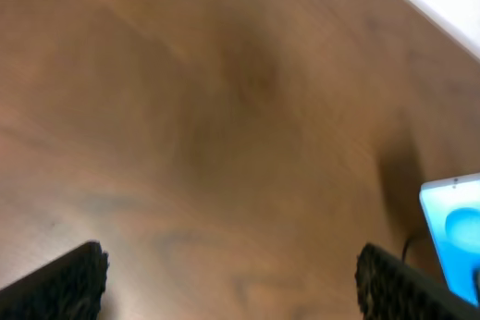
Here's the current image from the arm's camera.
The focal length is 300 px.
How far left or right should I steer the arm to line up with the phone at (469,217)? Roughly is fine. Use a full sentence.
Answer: Relative to the jaws, the side-to-side position of the phone at (469,217) is 24 cm to the right.
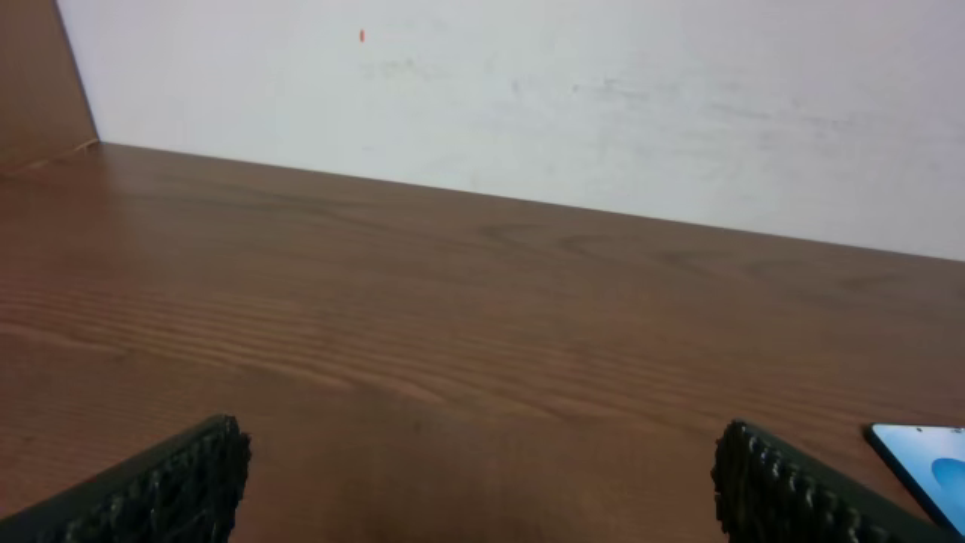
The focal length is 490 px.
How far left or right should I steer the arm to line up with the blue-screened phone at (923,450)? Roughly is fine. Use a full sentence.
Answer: Relative to the jaws, the side-to-side position of the blue-screened phone at (923,450) is 28 cm to the right.
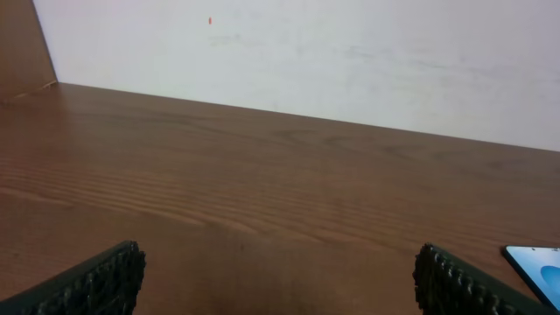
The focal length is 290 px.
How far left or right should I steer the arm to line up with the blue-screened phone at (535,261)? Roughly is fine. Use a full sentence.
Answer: Relative to the jaws, the side-to-side position of the blue-screened phone at (535,261) is 28 cm to the right.
